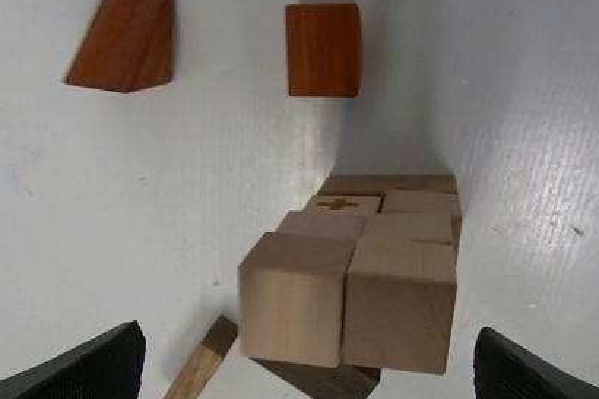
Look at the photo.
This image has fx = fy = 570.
Query: In pixel coordinates where y counts downward from the top row, which of the reddish-brown block near column 323, row 50 or the dark brown block near column 327, row 386 has the larger y value? Return JSON.
Result: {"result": "the dark brown block"}
Query: Which edge of the image, right or left, should be trimmed inward to remove the reddish-brown wedge near column 123, row 35 while keeping the reddish-brown block near column 323, row 50? Return JSON.
Result: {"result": "left"}
Query: Scanning this photo from top to bottom, which do you reach first, the reddish-brown wedge near column 123, row 35 or the dark brown block near column 327, row 386? Return JSON.
Result: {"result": "the reddish-brown wedge"}
Query: If the picture were gradually cropped from its left side, which of the reddish-brown wedge near column 123, row 35 or the dark brown block near column 327, row 386 would survive longer? Return JSON.
Result: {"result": "the dark brown block"}
